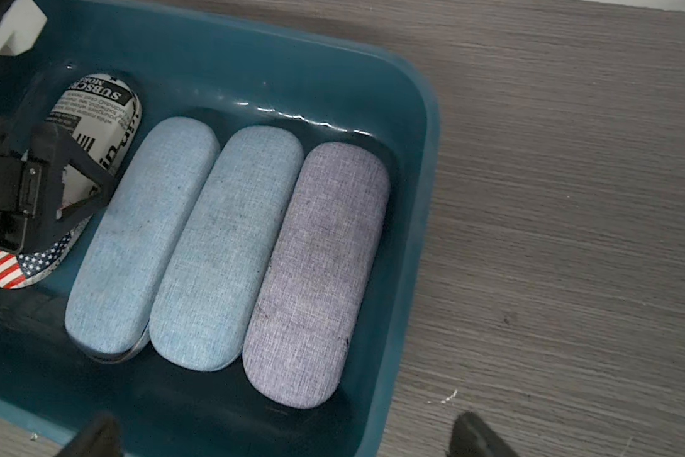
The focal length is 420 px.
- Check the distance from my fingertips to the teal storage tray near (413, 228).
- approximately 0.148 meters
- Is the lavender case near (317, 269) still farther away than 0.08 meters along the line the tool tip is pointing?
- yep
- How far should you strafe to line up with the lavender case near (317, 269)?
- 0.013 meters right
